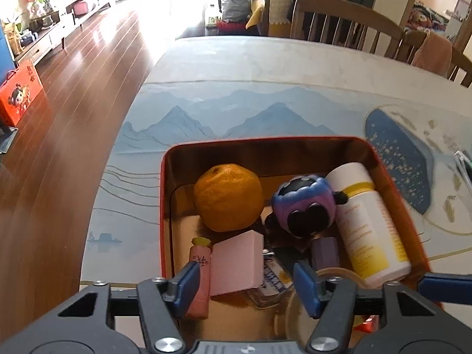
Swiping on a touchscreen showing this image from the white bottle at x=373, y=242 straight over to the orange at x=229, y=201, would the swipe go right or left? left
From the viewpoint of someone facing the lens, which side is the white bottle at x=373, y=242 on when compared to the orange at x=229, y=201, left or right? left
